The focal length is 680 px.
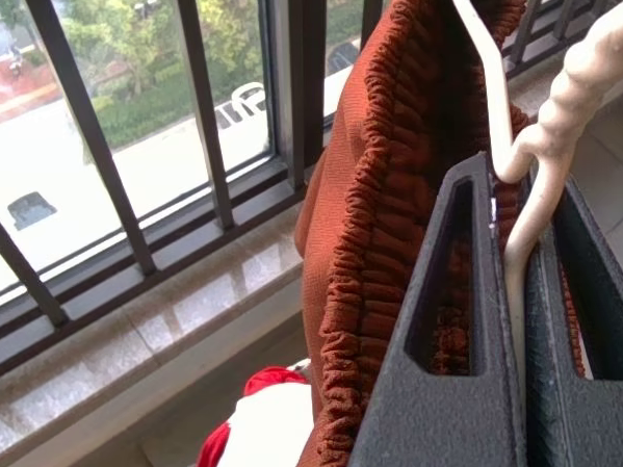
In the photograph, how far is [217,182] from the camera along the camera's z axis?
2.786 feet

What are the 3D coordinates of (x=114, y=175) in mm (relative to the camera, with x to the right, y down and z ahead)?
(-197, -61, 747)

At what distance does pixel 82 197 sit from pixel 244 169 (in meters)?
0.217

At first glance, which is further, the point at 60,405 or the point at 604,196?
the point at 604,196

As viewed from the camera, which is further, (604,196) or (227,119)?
(604,196)

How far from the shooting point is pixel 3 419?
0.842m

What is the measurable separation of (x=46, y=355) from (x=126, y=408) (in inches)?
5.54

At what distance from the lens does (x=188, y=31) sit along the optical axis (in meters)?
0.668

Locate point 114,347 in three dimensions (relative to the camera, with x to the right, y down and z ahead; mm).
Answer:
(-229, 138, 880)

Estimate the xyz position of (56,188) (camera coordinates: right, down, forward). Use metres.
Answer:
(-0.262, -0.048, 0.778)

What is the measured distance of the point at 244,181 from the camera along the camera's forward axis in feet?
3.063

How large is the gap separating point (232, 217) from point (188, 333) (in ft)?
0.507

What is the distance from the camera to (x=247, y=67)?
0.818 m

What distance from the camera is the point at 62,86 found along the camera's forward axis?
643 mm

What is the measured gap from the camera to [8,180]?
72.7cm

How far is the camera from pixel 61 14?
610mm

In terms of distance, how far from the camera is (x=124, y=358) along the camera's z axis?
0.876 m

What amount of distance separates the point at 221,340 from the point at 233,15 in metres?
0.460

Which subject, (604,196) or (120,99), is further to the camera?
(604,196)

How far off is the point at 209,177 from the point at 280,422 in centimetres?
30.4

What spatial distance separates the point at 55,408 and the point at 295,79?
467 mm
